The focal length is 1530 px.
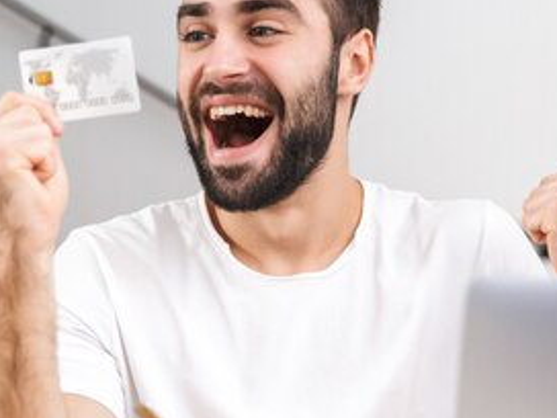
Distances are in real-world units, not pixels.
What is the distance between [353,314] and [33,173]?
0.43 metres

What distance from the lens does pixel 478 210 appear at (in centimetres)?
193

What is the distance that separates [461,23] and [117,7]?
1071 mm

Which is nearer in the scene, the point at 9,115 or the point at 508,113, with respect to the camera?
the point at 9,115

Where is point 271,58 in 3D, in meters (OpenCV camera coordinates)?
(-0.01, -0.20, 2.02)

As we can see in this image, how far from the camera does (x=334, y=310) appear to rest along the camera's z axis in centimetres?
181

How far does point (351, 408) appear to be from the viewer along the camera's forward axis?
5.62ft

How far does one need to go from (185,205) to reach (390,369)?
1.18 ft

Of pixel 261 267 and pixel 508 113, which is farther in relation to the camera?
pixel 508 113

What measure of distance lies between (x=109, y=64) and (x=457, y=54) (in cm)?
273

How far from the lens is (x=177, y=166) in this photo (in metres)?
4.49

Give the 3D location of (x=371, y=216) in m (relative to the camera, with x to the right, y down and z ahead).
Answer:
(0.12, 0.01, 1.91)

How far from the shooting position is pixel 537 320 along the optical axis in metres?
0.77

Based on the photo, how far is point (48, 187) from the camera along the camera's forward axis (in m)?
1.60

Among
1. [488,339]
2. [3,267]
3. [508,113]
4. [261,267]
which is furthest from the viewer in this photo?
[508,113]

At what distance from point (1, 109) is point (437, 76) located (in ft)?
8.91

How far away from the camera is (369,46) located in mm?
2220

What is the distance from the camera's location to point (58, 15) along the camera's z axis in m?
4.74

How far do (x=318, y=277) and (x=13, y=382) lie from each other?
16.4 inches

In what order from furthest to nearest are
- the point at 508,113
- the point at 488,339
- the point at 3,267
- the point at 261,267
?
the point at 508,113 → the point at 261,267 → the point at 3,267 → the point at 488,339

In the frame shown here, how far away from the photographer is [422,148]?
165 inches

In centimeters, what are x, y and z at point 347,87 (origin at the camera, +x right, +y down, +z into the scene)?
(10, -17, 217)

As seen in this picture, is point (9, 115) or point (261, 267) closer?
point (9, 115)
